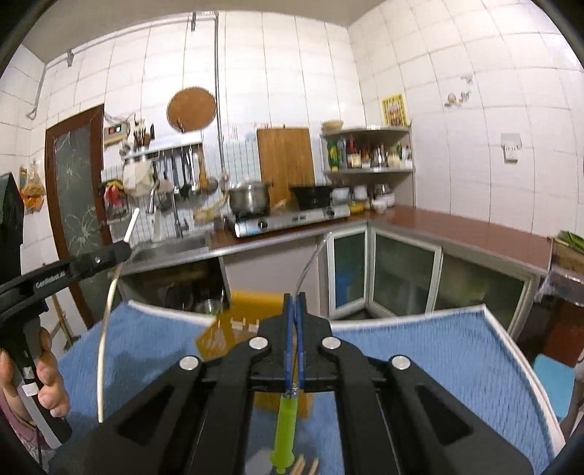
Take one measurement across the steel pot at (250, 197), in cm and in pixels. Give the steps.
Physical span ≈ 23.6 cm
Edges: (229, 202), (269, 196)
Apparent span = √((269 - 229)² + (202 - 196)²) = 40 px
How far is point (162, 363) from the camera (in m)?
0.349
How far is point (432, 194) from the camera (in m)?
1.413
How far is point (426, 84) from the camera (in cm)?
113.3
